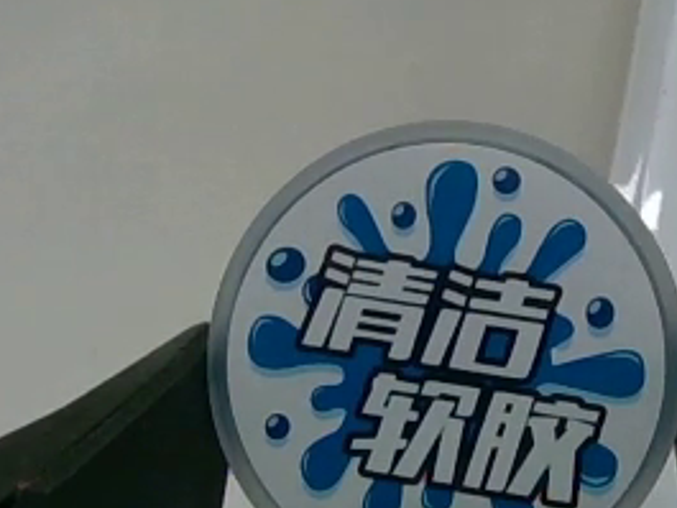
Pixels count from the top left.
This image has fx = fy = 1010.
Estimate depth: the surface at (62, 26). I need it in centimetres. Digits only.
44.0
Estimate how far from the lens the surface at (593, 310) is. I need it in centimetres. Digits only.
13.3
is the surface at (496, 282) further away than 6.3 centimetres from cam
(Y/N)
Y
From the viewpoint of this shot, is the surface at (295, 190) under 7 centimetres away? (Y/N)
N
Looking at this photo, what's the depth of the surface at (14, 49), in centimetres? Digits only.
44.9
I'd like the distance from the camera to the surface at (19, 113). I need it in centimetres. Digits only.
44.0
